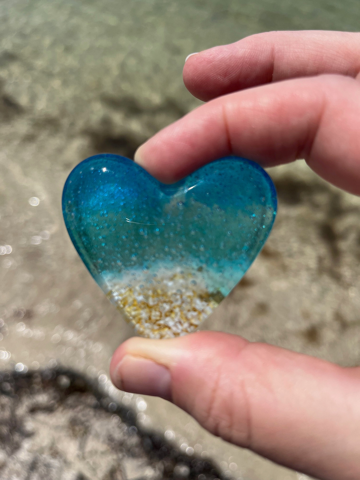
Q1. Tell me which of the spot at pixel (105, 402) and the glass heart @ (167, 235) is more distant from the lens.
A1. The spot at pixel (105, 402)

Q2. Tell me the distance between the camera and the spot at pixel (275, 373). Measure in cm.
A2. 11.9 centimeters

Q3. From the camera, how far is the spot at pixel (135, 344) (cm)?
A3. 12.5 centimeters

